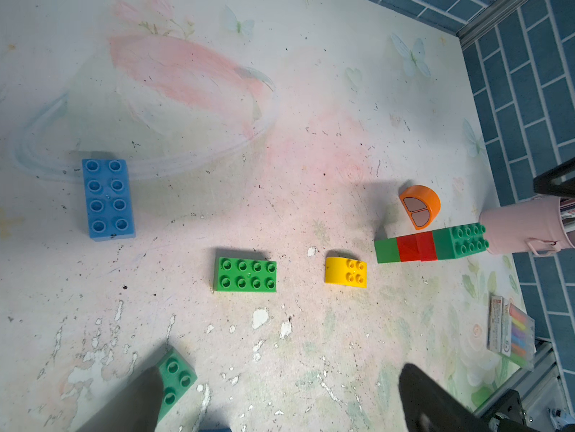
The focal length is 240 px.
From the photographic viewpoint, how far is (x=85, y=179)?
198 mm

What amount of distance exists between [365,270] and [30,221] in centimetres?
34.4

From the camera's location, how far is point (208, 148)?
27.3cm

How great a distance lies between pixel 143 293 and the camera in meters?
0.216

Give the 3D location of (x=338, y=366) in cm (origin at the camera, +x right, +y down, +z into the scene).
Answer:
(6.3, 17.7, 29.6)

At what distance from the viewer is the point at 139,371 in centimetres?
20.3

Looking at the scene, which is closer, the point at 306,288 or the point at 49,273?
the point at 49,273

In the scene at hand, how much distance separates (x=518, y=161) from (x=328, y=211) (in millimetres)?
583

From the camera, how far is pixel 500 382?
455 mm

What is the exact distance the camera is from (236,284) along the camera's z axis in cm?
23.8

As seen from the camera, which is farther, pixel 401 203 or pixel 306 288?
pixel 401 203

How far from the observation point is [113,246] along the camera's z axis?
213 millimetres

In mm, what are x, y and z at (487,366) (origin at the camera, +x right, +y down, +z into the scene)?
(371, 261, 444)

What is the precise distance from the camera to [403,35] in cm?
51.1

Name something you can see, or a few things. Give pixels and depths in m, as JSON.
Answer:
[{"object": "blue oblong brick", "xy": [109, 198], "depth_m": 0.202}]

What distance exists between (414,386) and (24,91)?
33.3cm

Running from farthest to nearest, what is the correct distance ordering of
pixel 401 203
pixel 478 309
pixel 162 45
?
pixel 478 309 → pixel 401 203 → pixel 162 45

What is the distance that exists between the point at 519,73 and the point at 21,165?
906 mm
